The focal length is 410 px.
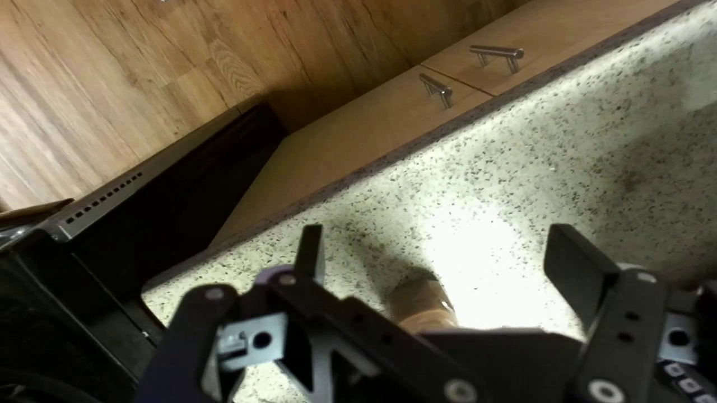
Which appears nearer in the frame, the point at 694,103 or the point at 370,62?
the point at 694,103

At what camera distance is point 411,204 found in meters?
0.356

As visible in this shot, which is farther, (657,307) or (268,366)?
(268,366)

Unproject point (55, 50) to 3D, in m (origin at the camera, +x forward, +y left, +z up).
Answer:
(1.059, 0.787, 0.393)

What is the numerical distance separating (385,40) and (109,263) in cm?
87.8

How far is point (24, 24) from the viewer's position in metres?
1.036

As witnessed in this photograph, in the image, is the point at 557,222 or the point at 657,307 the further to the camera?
the point at 557,222

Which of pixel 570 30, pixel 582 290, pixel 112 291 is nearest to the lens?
pixel 582 290

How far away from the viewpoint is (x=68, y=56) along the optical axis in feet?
3.493

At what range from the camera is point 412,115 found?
0.565 m

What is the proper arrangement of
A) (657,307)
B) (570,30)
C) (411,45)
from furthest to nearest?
1. (411,45)
2. (570,30)
3. (657,307)

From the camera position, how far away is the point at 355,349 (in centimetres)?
8.3

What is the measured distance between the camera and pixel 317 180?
510mm

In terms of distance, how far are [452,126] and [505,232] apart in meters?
0.108

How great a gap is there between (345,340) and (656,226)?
38.7 cm

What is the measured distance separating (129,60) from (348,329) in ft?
3.992

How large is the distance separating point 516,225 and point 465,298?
0.279ft

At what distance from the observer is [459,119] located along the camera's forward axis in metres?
0.343

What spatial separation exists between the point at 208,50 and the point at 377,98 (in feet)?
1.621

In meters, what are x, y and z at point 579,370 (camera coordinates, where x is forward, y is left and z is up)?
(0.074, -0.039, -0.031)

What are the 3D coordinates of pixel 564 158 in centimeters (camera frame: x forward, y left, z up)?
(34.0, -16.8, 3.6)

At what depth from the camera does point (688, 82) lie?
31.7 centimetres

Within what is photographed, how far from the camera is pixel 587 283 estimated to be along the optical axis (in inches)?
5.24
